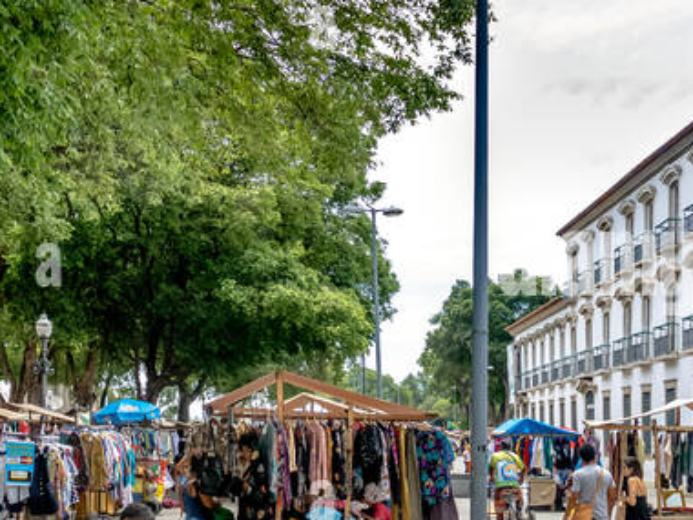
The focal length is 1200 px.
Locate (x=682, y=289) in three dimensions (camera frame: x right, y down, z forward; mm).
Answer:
(10363, 864, 36081)

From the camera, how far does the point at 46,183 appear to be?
71.2 feet

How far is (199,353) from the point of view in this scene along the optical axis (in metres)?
34.2

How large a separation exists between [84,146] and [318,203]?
44.5 ft

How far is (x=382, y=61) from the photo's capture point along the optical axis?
13256mm

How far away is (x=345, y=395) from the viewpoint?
51.1ft

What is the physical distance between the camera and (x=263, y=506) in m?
11.0

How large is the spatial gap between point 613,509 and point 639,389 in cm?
2074

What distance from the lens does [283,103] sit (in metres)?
13.8

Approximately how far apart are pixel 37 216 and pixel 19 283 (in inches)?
370

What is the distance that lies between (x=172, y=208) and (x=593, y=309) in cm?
1981

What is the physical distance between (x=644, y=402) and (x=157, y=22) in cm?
2910

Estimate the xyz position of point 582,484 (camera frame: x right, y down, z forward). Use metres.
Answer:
(3.00, 2.86, 14.98)

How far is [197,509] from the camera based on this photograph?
10.5 meters

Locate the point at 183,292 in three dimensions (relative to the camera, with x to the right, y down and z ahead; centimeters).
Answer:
(-416, 95, 3391)

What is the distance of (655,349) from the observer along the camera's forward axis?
37.2 metres

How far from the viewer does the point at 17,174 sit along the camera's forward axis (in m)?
14.6
